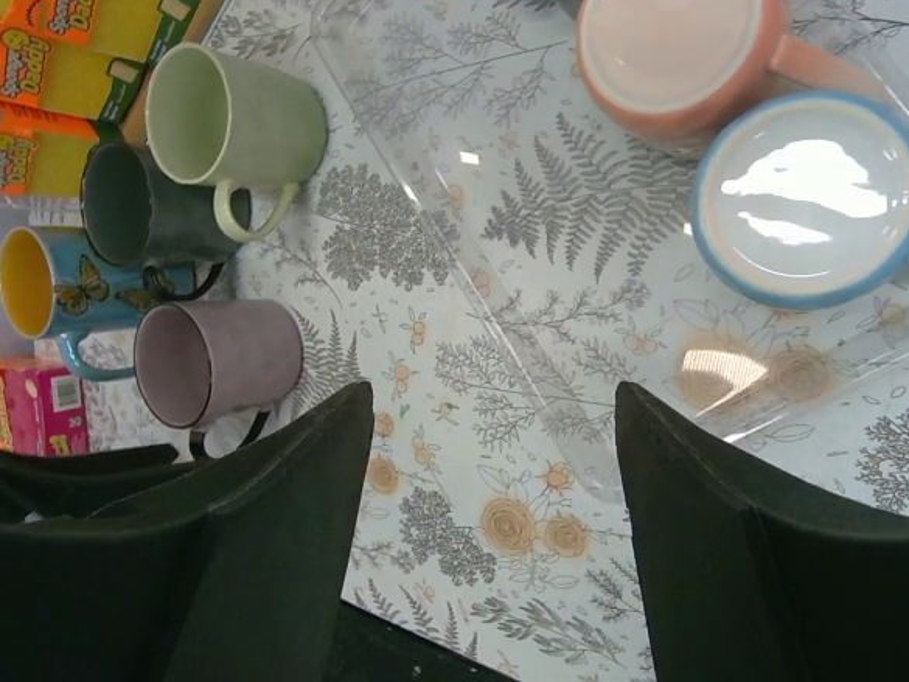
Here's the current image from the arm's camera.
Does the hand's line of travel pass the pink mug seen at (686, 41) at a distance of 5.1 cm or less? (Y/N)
N.
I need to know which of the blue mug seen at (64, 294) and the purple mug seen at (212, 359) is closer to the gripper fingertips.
The purple mug.
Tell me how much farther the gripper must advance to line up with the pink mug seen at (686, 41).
15.4 cm.
